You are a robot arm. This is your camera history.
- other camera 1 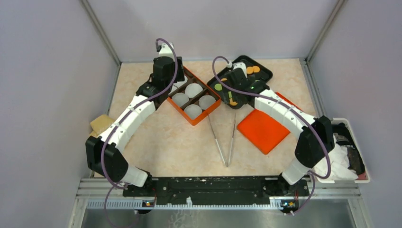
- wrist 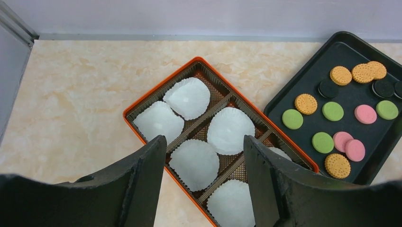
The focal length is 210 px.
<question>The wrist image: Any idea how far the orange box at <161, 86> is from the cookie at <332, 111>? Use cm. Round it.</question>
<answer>about 37 centimeters</answer>
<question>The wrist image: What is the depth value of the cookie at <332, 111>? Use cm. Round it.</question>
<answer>about 45 centimeters</answer>
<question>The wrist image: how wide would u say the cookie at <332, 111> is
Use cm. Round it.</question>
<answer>about 5 centimeters</answer>
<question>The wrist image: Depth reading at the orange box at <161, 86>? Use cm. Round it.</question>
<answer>about 41 centimeters</answer>
